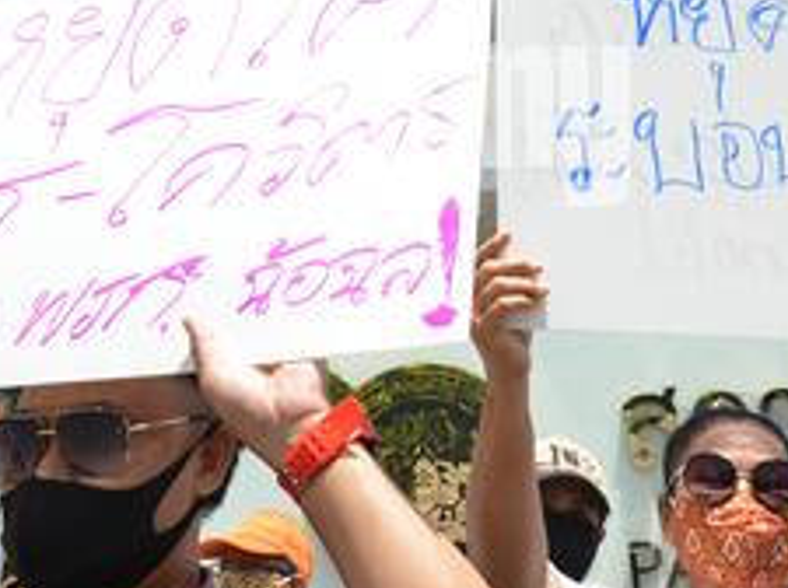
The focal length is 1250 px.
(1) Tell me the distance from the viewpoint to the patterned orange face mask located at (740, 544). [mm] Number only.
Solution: 1111
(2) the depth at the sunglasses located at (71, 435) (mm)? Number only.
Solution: 807
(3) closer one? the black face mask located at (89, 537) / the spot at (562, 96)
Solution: black face mask located at (89, 537)
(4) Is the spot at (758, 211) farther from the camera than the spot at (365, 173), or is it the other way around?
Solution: spot at (758, 211)
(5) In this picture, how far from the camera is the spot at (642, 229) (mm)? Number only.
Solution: 953
